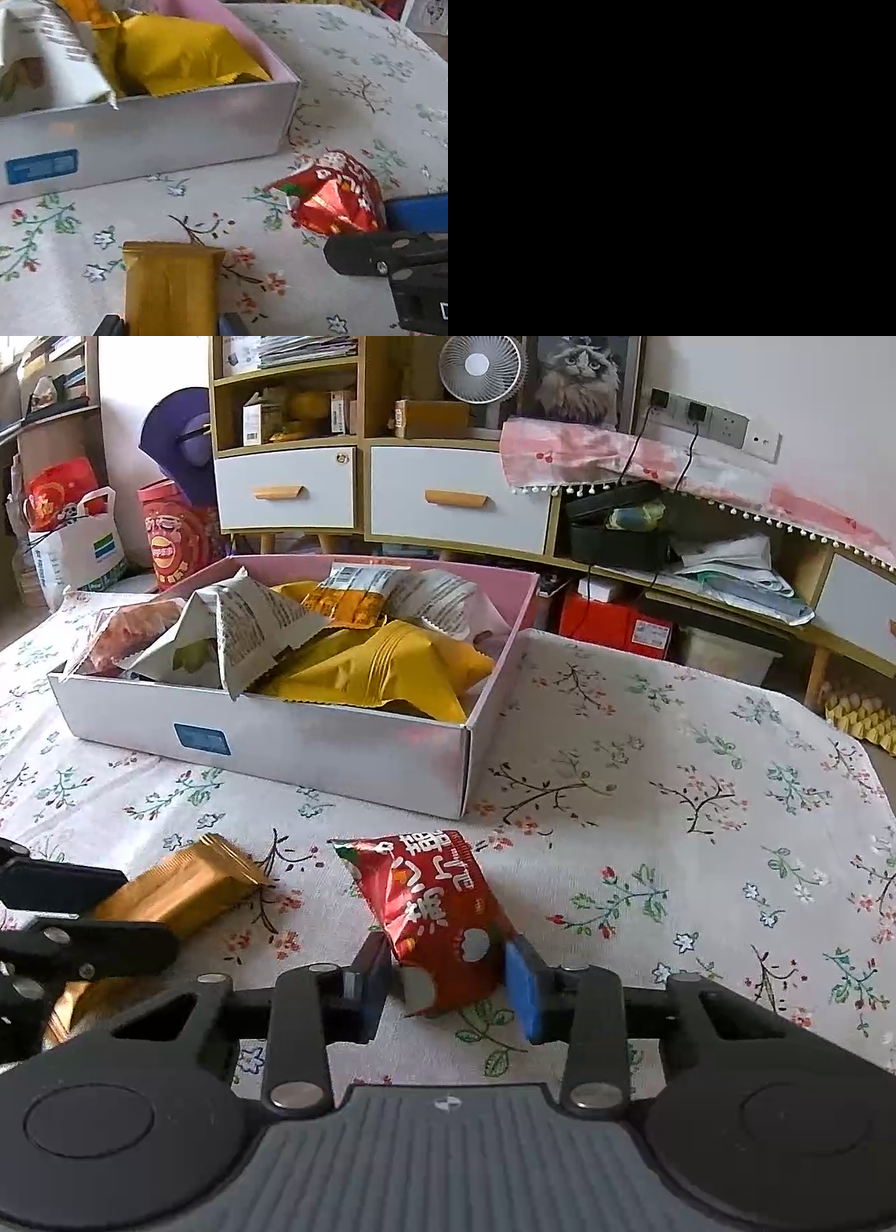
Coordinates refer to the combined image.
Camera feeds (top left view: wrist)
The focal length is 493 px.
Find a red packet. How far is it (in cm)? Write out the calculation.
Position in the image: (332, 193)
Edges: (299, 224), (376, 179)
Size in the image = sqrt((376 - 299)^2 + (224 - 179)^2) = 89 px
Real size ≈ 4.0 cm
Depth = focal length * real size / size in the image = 493 * 4.0 / 89 = 22.2 cm
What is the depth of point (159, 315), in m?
0.154
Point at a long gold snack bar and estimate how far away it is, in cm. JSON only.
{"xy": [172, 332], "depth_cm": 15.0}
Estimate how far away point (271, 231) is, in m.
0.219
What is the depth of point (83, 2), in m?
0.253
